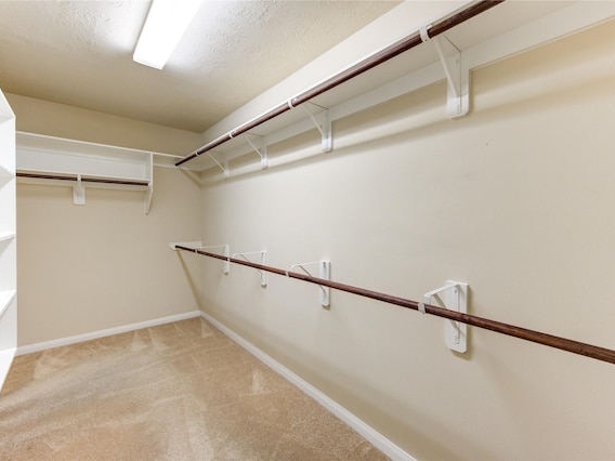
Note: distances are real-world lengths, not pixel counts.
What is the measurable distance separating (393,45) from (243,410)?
2.17m

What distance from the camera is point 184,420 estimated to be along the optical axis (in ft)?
5.78

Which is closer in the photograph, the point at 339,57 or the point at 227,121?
the point at 339,57

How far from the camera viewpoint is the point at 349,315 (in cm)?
172

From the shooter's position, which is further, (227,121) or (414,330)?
(227,121)

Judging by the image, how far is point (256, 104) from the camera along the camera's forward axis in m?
2.47

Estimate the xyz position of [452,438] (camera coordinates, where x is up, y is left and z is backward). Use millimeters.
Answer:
(-946, -657, -1265)

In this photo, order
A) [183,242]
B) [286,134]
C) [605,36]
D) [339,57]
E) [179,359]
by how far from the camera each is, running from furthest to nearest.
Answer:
[183,242]
[179,359]
[286,134]
[339,57]
[605,36]

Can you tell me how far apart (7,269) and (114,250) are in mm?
1508

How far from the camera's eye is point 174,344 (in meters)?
2.80

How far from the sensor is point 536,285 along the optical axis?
103cm

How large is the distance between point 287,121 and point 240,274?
1.53 metres

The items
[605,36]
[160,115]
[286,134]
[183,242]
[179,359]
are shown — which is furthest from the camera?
[183,242]

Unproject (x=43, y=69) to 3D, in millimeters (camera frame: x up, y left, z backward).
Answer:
(1171, 1918, -2085)

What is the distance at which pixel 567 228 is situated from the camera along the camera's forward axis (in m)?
0.96

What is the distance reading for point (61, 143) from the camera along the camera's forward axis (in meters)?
2.64

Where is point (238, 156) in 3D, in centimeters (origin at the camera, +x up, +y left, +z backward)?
(72, 67, -274)

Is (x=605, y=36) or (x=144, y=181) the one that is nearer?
(x=605, y=36)

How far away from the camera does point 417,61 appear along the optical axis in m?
1.25

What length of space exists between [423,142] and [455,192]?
0.95 feet

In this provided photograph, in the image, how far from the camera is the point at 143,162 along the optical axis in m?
3.16

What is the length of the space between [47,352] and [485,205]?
147 inches

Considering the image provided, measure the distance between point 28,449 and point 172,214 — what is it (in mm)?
2313
